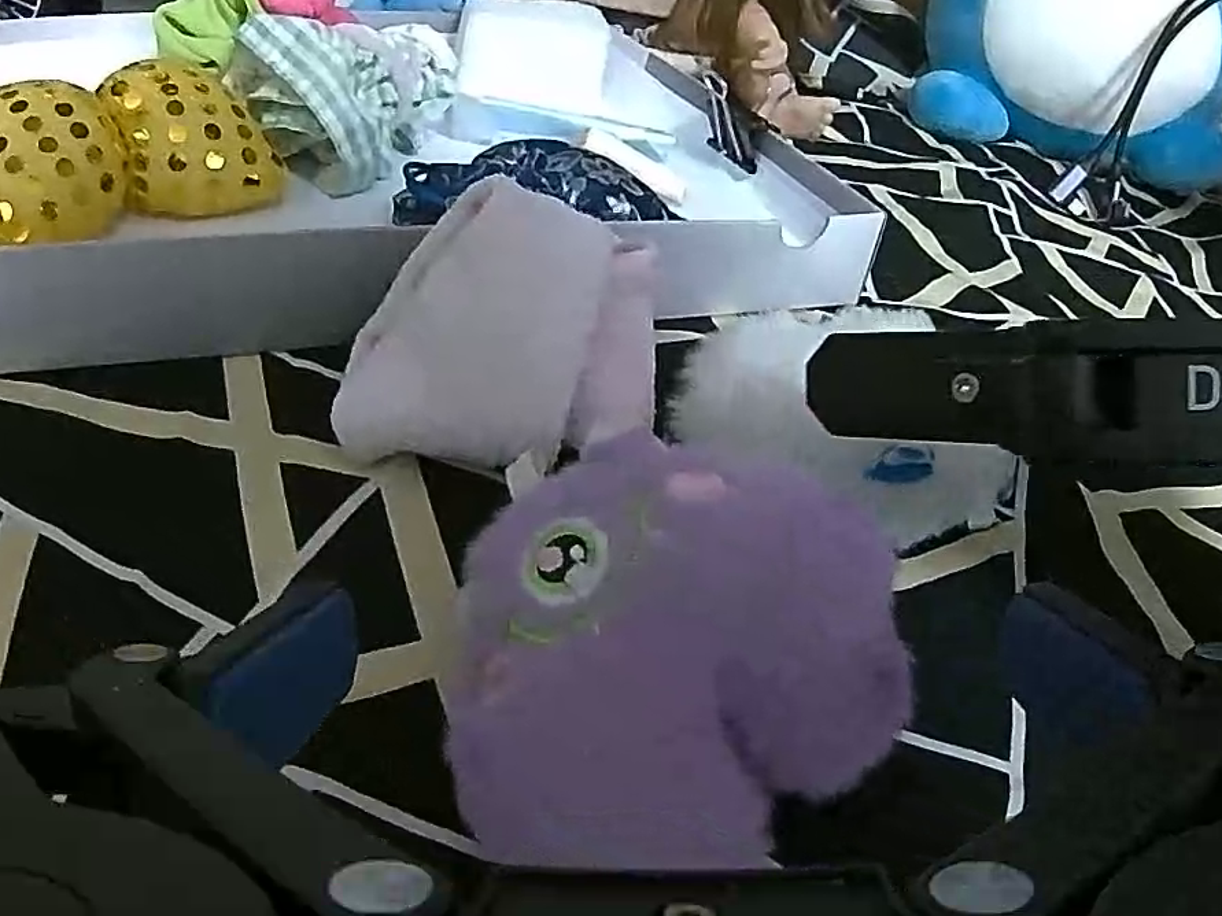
Estimate the folded pale pink cloth's real width, not how big it looks in the image. Measure in inches. Digits only. Answer: 2.5
Which one is closer to the lens, the green embroidered eye or the folded pale pink cloth, in this image? Answer: green embroidered eye
how far is it the folded pale pink cloth at pixel column 490, row 331 to the green embroidered eye at pixel column 567, row 561
Measure in inches. Digits only. Answer: 2.6
